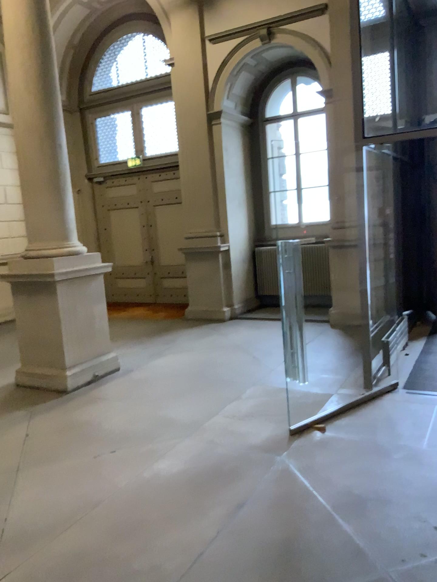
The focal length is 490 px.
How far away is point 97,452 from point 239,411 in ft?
4.20

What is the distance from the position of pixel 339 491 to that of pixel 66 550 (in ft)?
5.34

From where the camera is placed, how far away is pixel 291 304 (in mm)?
3770

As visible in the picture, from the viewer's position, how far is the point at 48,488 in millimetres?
3301

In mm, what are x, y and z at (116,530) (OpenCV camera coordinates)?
(-593, 1383, 2805)

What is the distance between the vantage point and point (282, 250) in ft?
12.4

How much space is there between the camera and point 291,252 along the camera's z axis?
379 cm

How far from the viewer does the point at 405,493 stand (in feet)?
9.68

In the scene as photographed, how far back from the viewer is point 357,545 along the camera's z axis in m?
2.51

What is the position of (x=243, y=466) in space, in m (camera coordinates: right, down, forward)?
(0.17, 1.24, 3.43)

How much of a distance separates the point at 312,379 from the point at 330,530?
232cm

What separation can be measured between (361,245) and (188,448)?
2407 mm

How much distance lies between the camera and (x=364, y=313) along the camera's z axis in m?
4.66

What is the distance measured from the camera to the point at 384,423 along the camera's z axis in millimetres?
3939

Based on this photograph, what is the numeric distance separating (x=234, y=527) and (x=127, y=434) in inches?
62.3

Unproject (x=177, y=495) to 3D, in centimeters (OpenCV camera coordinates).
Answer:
(-27, 132, 311)

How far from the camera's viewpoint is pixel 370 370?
15.2ft
